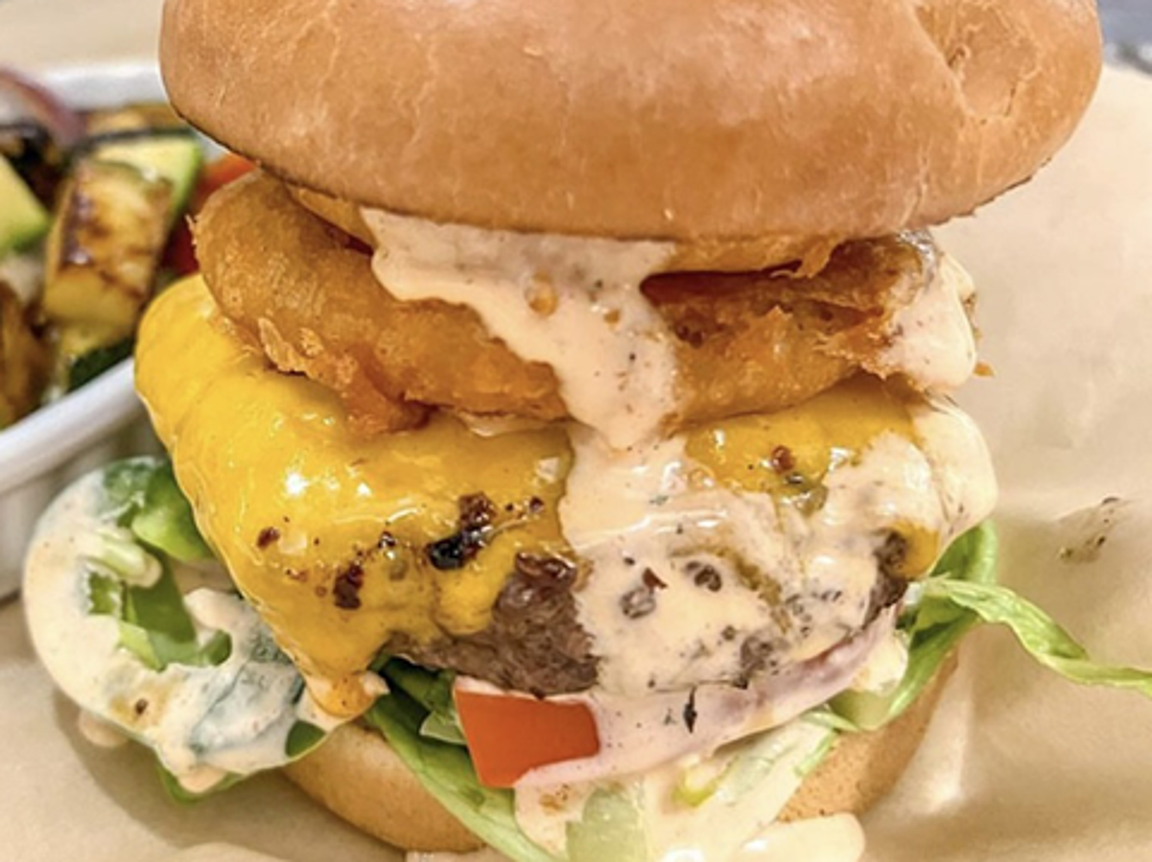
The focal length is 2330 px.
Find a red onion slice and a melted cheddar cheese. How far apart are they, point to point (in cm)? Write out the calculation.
Red onion slice: at (702, 712), depth ≈ 28.9 cm
Melted cheddar cheese: at (489, 501), depth ≈ 27.8 cm
Offset across the image ≈ 3.8 cm
Depth offset = 28.9 − 27.8 = 1.1 cm
Straight-line distance = √(offset across the image² + depth offset²) = √(3.8² + 1.1²) = 4.0 cm
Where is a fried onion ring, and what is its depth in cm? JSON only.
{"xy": [482, 377], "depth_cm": 27.6}
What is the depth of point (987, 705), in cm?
31.8
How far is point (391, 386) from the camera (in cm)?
28.2
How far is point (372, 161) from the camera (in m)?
0.259
